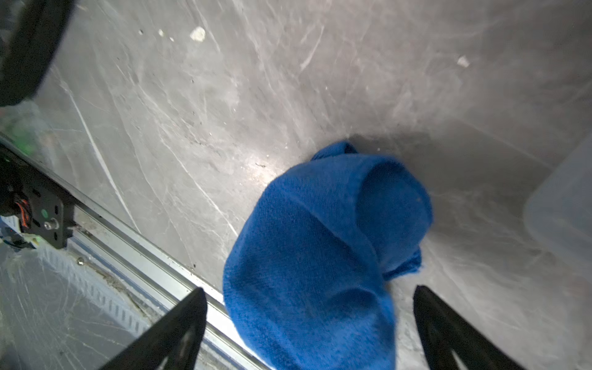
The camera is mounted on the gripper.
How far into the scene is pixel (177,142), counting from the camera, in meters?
0.182 meters
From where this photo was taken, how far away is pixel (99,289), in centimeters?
25.8 centimeters
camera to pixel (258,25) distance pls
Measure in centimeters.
14.1 centimeters
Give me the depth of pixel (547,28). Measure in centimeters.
10.0 centimeters
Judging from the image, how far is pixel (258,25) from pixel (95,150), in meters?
0.214 meters
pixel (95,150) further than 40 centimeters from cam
No
